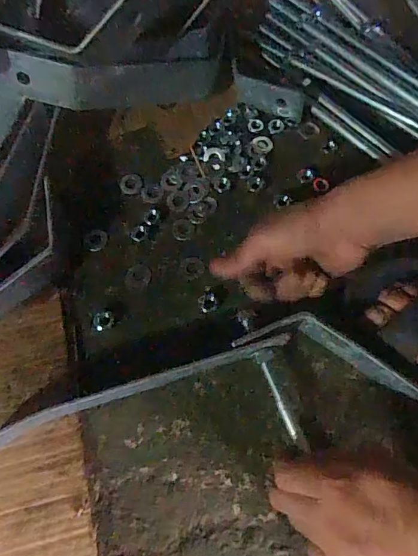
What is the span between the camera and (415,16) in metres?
0.597

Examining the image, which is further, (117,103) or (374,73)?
(374,73)

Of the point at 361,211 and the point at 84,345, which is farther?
the point at 84,345

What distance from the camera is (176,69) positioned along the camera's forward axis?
0.475m

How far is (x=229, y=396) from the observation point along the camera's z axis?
0.418 metres

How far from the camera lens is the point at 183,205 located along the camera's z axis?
0.485 metres

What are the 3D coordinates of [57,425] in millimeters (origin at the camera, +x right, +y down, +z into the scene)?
(-138, 134, 396)

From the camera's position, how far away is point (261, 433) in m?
0.403

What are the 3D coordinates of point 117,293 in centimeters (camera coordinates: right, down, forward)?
(-9.3, 1.6, 44.7)

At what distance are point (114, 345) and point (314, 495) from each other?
22.1 cm

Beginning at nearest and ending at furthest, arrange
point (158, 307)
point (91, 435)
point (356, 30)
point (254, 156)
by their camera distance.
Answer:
1. point (91, 435)
2. point (158, 307)
3. point (254, 156)
4. point (356, 30)

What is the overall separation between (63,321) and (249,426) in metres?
0.206

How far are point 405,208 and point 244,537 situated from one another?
12.09 inches

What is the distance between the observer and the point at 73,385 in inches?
16.05

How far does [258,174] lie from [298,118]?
9.4 cm

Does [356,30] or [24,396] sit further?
[356,30]

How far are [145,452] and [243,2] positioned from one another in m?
0.526

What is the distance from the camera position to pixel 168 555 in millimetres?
370

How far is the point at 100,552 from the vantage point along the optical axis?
36.5cm

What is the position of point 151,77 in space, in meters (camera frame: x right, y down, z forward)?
(-0.061, -0.216, 0.469)

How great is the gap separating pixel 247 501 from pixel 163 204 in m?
0.308

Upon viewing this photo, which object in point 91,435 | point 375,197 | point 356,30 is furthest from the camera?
point 356,30

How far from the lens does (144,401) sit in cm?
41.4
